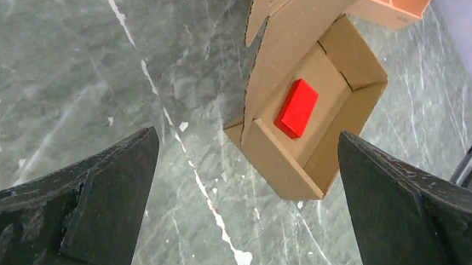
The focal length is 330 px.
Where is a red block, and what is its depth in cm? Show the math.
Location: (291, 119)
Edges: (284, 102), (310, 115)
Span in the image = √((310 - 284)² + (115 - 102)²) = 29 px
True span ≈ 3.1 cm
Depth = focal length · true span / span in the image = 330 · 3.1 / 29 = 35.3 cm
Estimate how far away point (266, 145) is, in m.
0.271
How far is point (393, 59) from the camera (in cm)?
49.7
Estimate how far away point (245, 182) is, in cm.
30.0
